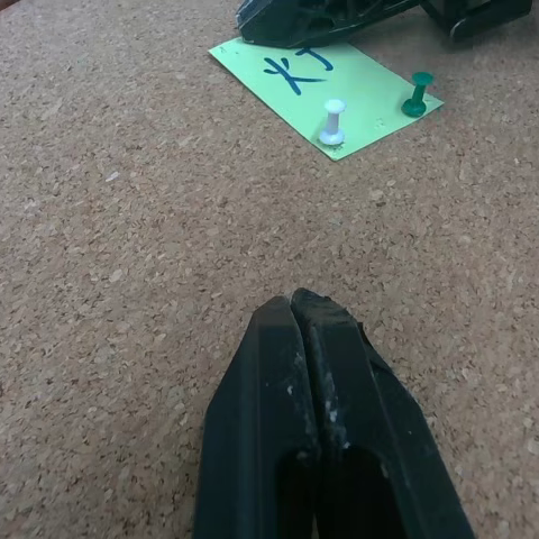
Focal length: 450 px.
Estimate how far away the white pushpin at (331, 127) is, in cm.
13.7
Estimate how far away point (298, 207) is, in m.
0.13
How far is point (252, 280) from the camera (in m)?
0.11
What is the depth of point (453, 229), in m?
0.12
